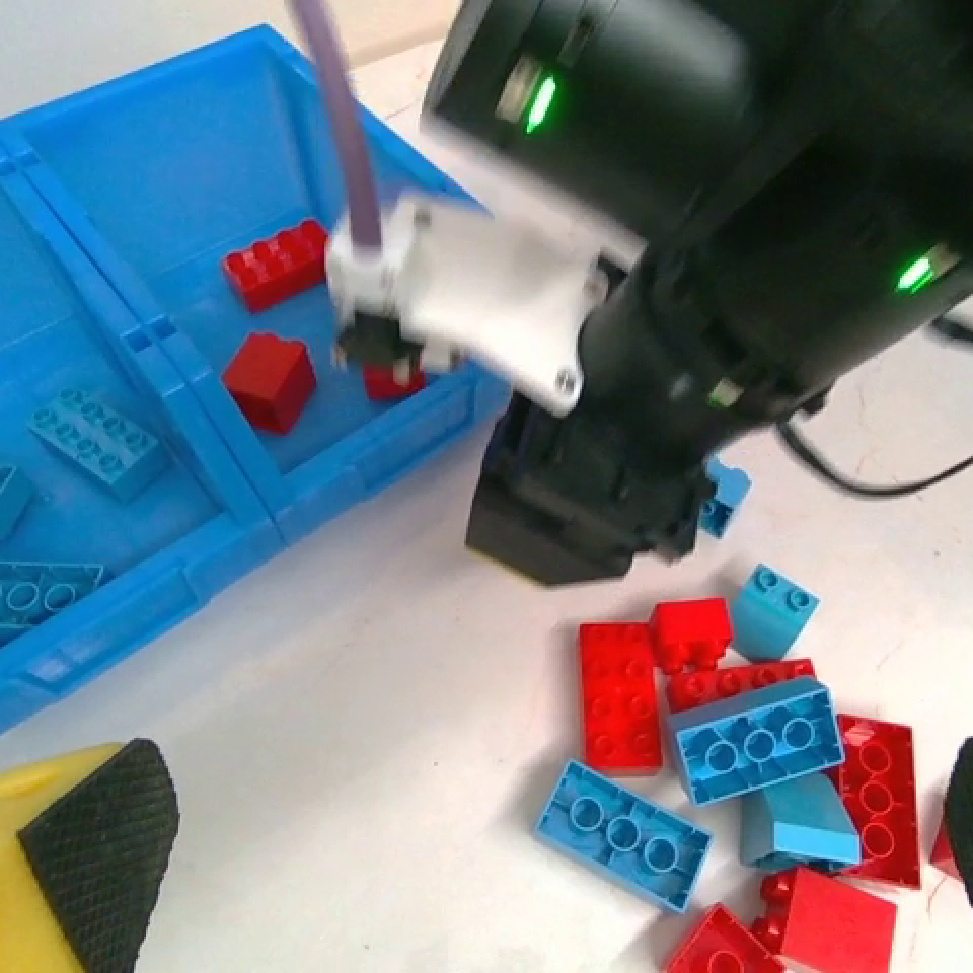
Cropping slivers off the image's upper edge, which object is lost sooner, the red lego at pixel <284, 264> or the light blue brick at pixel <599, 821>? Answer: the red lego
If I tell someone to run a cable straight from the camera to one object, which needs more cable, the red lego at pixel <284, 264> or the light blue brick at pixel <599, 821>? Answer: the red lego
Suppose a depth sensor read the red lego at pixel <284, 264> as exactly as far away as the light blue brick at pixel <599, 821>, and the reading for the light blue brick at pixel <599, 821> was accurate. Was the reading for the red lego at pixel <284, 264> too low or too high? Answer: too low
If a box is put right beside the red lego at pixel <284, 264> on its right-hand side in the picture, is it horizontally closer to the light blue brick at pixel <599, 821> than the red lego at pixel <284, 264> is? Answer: yes
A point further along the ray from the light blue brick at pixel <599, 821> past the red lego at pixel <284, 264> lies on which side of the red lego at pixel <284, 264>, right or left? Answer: left
